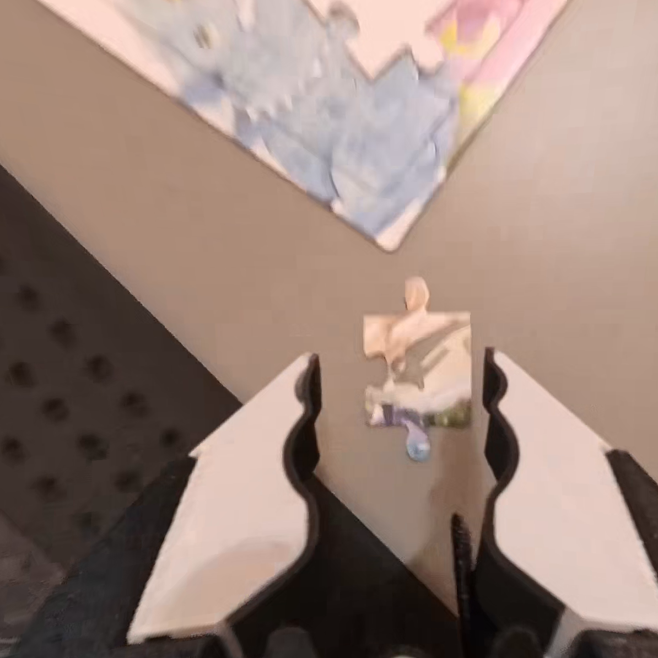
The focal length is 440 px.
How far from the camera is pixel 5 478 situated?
0.20 meters

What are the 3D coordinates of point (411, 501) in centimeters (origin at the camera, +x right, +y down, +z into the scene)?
(3.7, 7.6, 18.1)

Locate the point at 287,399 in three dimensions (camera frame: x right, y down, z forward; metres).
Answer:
(-0.009, 0.018, 0.111)

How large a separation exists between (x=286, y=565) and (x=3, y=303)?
19.9 centimetres

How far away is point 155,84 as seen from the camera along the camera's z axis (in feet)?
0.76

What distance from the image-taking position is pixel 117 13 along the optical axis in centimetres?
23.8

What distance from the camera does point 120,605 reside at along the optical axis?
6.5 centimetres

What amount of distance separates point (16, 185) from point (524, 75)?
225 millimetres

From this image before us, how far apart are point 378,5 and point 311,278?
0.11 metres

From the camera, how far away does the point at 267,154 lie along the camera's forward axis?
214mm

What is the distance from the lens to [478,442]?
0.576ft

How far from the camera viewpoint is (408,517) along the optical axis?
18.1 cm

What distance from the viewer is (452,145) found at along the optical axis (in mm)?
191

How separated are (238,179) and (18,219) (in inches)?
3.71

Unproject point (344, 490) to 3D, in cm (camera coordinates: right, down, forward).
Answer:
(0.8, 7.3, 19.0)

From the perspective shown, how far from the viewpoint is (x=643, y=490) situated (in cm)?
6.9
